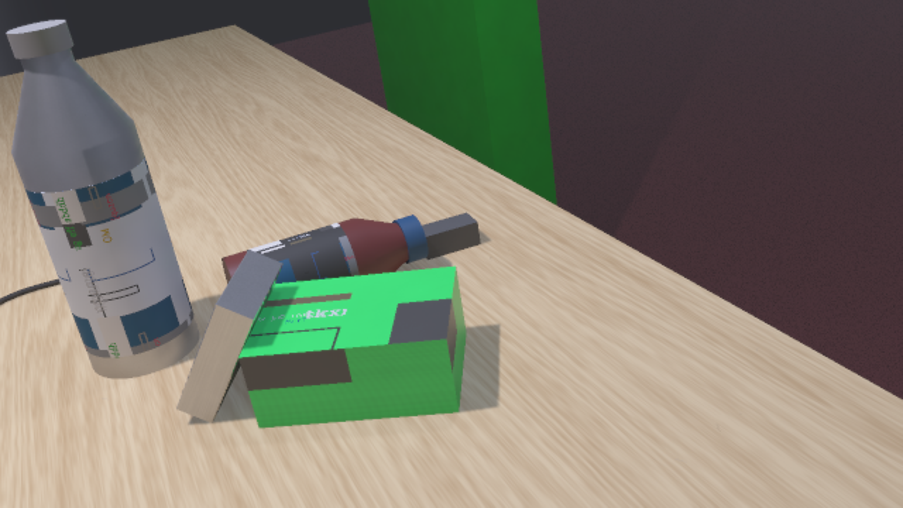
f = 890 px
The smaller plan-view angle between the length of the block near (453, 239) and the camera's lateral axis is 21°.
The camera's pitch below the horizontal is 26°.
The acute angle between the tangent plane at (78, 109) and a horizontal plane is 63°.
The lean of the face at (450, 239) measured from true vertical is 1°.
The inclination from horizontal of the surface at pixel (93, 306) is 90°.
